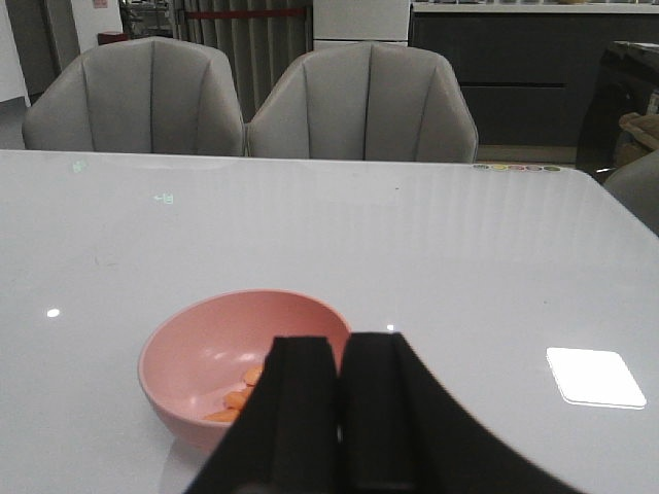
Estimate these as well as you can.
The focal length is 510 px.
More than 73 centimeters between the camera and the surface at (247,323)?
nope
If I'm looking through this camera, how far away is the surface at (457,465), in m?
0.069
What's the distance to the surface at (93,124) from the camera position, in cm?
116.8
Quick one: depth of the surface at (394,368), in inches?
3.9
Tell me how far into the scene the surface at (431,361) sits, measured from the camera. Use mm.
410
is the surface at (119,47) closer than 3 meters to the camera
yep
